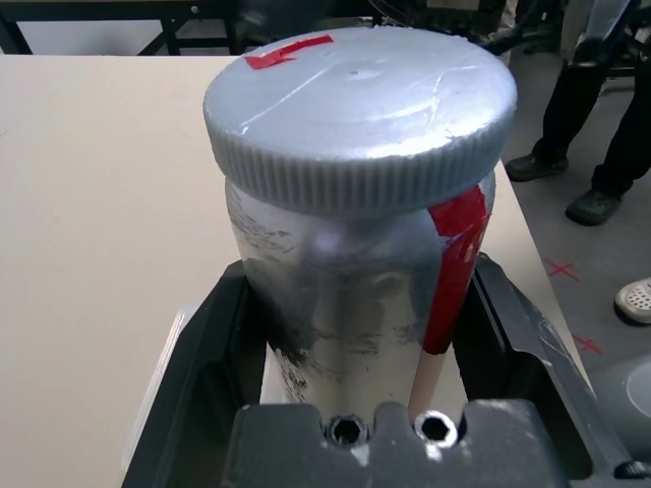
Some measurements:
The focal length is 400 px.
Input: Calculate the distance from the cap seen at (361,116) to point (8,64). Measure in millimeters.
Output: 762
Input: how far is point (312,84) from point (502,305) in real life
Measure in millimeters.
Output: 68
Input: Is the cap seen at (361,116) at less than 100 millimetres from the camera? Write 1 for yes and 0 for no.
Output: 1
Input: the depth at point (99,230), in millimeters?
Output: 347
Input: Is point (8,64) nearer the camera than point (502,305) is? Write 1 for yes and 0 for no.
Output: 0
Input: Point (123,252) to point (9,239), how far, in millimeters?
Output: 98
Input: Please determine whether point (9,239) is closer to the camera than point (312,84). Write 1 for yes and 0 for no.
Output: 0
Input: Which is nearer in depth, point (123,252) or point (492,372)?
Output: point (492,372)
